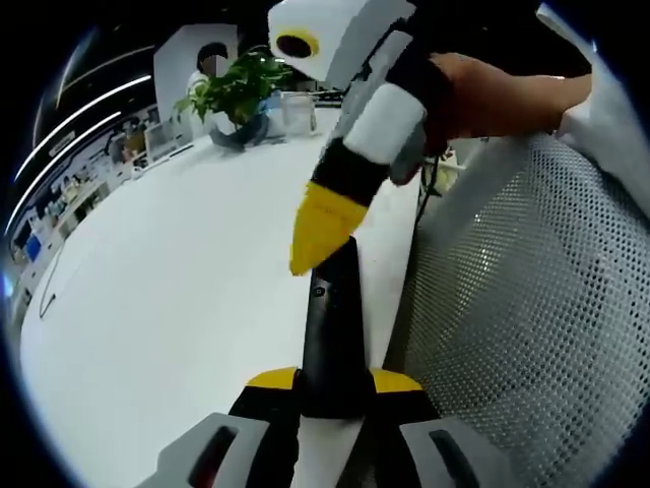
[request] Say which is more distant from the camera: the potted plant at (237, 97) or the black remote control at (333, 330).
[reply] The potted plant.
[request] How far is point (258, 351) from me, looking through this camera?
[reply] 13.7 cm.
[request] Checking: how far is point (252, 385) from my camera right now?
[reply] 7.7 cm.
[request] Depth to point (169, 185), please.
[reply] 37.9 cm.
[request] What's the camera depth reading for point (242, 383)?
[reply] 11.8 cm.
[request] Need to know how much deeper point (159, 322) is than point (481, 250).
[reply] 2.1 cm.
